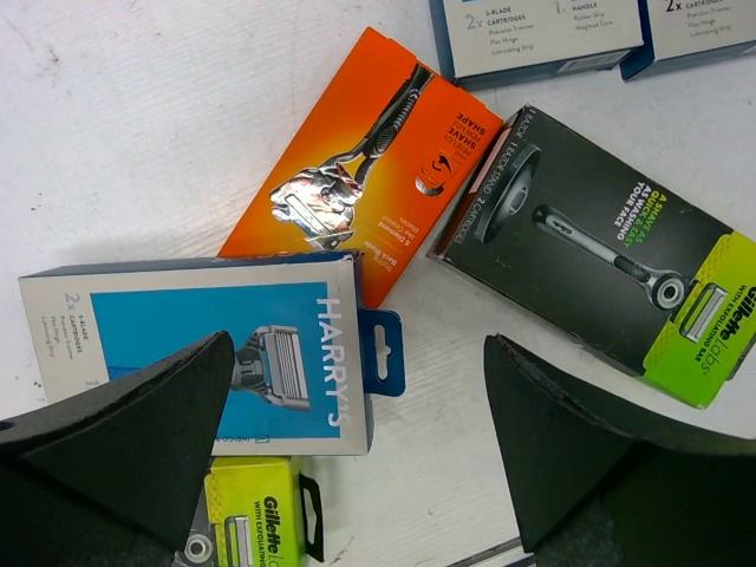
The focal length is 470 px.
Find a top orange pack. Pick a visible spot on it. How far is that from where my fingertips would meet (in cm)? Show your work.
Where the fingertips would meet: pixel (359, 342), depth: about 14.9 cm
Top orange pack: pixel (392, 138), depth: about 27.6 cm
Forward = object depth - fingertip depth = 27.6 - 14.9 = 12.7 cm
Right of the fingertips: about 1.5 cm
Down from the fingertips: about -10.6 cm
Total distance = sqrt(forward^2 + right^2 + down^2) = sqrt(12.7^2 + 1.5^2 + (-10.6)^2) = 16.6 cm
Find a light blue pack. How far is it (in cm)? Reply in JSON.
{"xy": [103, 319], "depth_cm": 25.6}
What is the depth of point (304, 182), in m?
0.277
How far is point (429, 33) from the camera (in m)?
0.295
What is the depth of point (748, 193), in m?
0.310
